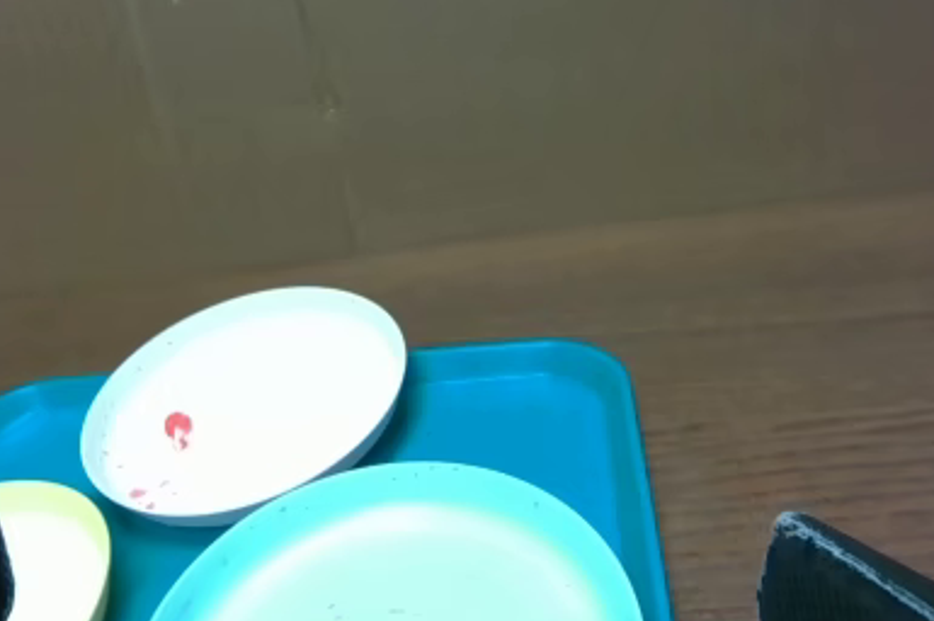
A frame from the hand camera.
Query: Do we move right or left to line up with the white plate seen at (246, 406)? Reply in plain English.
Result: The lateral correction needed for the white plate seen at (246, 406) is to the left.
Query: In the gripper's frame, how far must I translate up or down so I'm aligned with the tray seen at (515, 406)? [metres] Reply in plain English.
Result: The TCP, moving up or down in gripper coordinates to center on the tray seen at (515, 406), needs to go 0.17 m down.
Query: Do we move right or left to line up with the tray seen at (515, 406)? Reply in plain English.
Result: The lateral correction needed for the tray seen at (515, 406) is to the right.
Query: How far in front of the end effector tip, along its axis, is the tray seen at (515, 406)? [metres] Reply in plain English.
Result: For the fingertips to be even with the tray seen at (515, 406), the arm must advance 0.28 m.
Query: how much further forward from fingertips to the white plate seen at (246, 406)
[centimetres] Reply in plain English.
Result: Ignoring sideways offset, the white plate seen at (246, 406) is ahead of the fingertips along the approach axis by 32 cm.
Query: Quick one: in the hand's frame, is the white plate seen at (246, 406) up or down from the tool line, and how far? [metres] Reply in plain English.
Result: For the arm to point straight at the white plate seen at (246, 406), its up/down shift in the tool frame is 0.20 m down.
